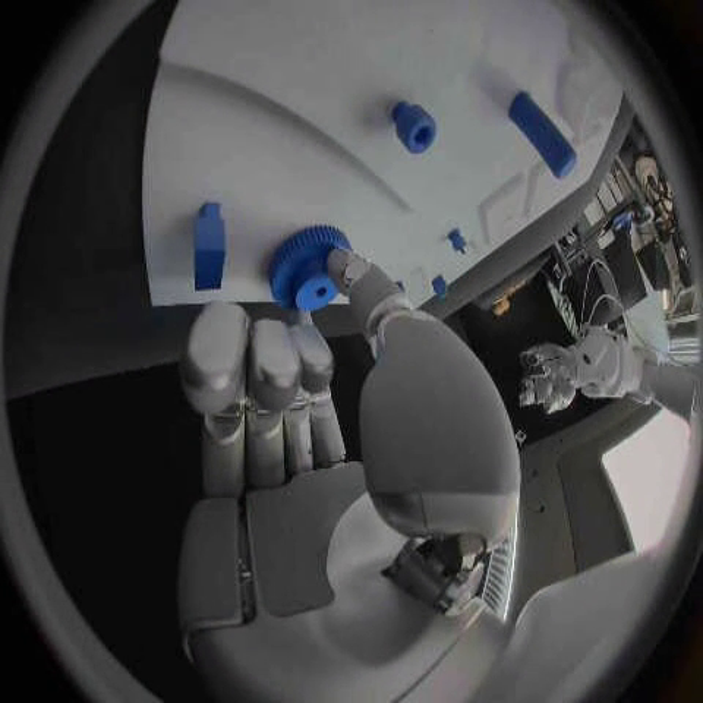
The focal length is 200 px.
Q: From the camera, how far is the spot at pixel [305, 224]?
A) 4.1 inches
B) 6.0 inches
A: A
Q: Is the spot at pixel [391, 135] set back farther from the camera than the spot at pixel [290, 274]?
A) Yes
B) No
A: B
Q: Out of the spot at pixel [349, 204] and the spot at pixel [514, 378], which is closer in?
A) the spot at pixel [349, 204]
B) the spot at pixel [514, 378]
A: A
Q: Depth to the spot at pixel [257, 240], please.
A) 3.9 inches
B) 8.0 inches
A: A
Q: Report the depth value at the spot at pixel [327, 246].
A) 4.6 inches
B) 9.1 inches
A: A
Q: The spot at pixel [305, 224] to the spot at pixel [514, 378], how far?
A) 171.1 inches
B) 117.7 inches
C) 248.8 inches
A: B
